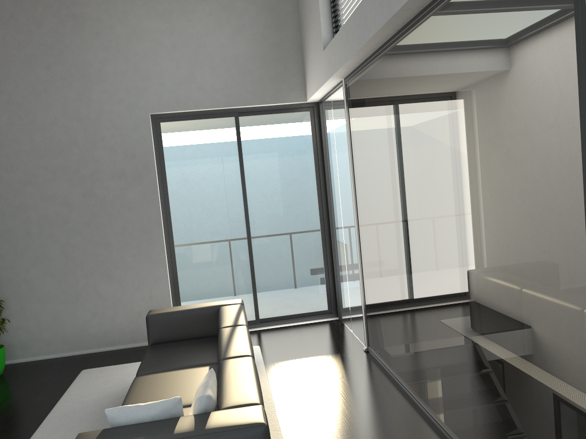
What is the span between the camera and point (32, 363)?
5720 millimetres

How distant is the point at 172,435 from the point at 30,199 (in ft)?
14.3

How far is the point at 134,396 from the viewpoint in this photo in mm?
3516

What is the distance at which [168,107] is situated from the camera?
5.89 meters

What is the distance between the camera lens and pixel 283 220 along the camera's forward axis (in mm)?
6288

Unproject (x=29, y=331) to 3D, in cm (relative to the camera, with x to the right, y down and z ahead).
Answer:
(-302, 128, 582)

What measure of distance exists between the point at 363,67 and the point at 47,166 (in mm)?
3742

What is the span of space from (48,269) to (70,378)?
1350 millimetres

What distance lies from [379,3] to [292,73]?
2870mm

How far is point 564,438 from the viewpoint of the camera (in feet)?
6.85

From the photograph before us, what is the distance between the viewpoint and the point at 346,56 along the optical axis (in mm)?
4164

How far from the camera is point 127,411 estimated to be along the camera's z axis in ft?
8.21

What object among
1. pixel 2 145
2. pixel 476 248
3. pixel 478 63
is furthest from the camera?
pixel 2 145

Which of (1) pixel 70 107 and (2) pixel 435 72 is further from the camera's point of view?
(1) pixel 70 107

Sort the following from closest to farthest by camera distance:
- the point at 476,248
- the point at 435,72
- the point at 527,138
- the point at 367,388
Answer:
the point at 527,138, the point at 476,248, the point at 435,72, the point at 367,388

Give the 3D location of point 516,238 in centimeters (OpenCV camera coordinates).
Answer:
(100, 9, 228)

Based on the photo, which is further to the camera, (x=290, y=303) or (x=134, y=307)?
(x=290, y=303)

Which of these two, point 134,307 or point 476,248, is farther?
point 134,307

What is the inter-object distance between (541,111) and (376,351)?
3237mm

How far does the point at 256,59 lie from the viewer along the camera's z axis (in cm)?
599

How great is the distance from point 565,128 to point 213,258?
479cm

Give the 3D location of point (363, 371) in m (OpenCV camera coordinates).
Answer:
(0.63, 1.37, 4.57)

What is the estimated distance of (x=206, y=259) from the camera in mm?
6159
